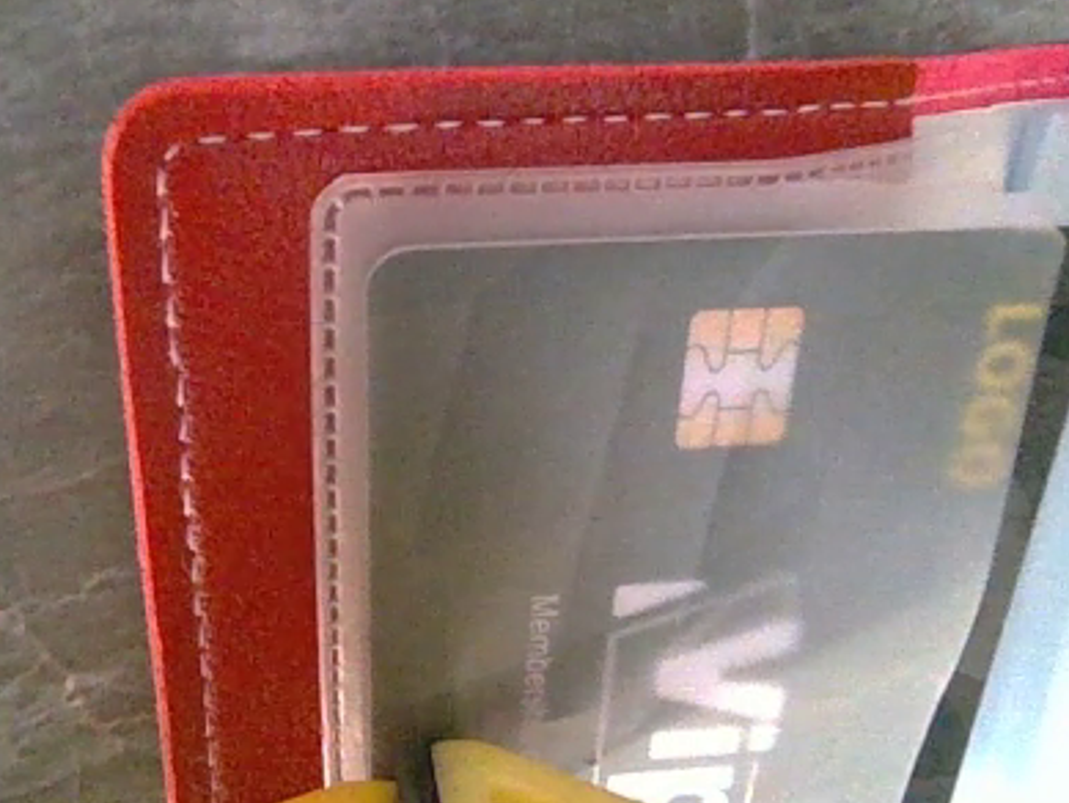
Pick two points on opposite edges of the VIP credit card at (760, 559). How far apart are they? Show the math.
Real size ≈ 5.1 cm
Edges: (369, 559), (990, 559)
Size in the image = 990 - 369 = 621 px
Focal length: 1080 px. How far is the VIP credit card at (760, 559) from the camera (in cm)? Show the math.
Distance = focal length * real size / size in the image = 1080 * 5.1 / 621 = 8.9 cm
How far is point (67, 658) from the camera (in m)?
0.09
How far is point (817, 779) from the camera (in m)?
0.10
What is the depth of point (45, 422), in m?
0.08
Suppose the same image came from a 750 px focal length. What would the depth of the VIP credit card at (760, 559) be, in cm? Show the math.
Distance = focal length * real size / size in the image = 750 * 5.1 / 621 = 6.2 cm
